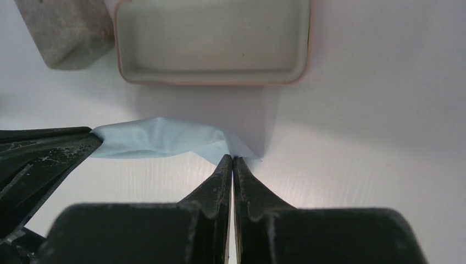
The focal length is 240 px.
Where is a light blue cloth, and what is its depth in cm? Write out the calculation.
Pixel: (157, 137)
Opposite edges: (174, 155), (176, 119)
Size in pixels = sqrt((176 - 174)^2 + (155 - 119)^2) = 36 px
Actual size: about 2.6 cm
Depth = focal length * actual size / size in pixels = 240 * 2.6 / 36 = 17.3 cm
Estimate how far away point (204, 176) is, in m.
0.22
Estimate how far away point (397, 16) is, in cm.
14.1
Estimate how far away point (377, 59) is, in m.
0.15
